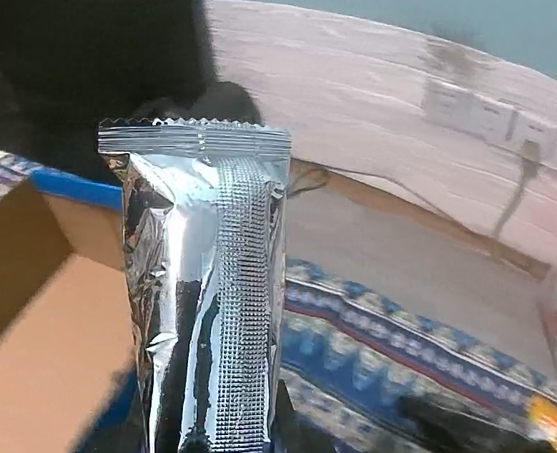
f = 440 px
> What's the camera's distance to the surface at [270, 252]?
Roughly 10 centimetres.
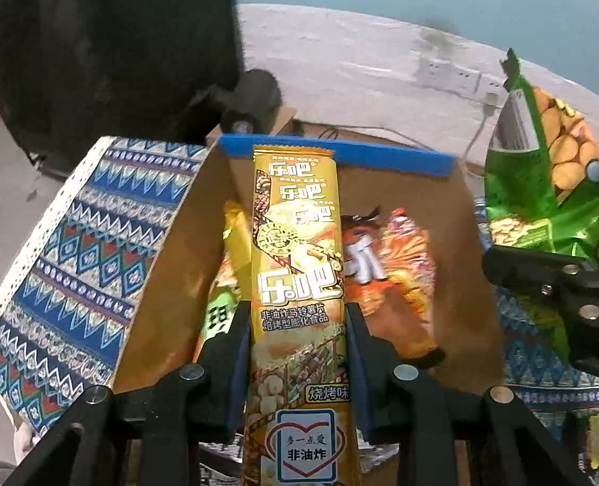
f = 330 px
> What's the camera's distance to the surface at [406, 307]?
Roughly 23 centimetres.
